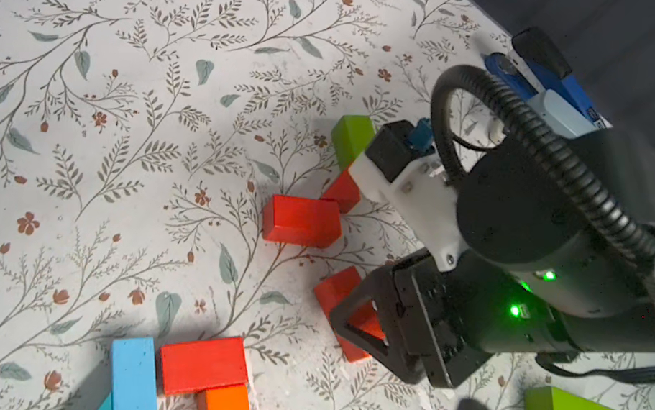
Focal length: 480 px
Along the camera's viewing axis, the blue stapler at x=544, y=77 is 60cm out.
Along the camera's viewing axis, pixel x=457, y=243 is 33cm out.
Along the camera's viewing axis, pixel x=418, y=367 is 34cm out.
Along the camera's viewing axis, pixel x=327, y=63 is 53cm out.
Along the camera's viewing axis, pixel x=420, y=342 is 32cm out.
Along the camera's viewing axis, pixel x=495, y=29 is 68cm out.
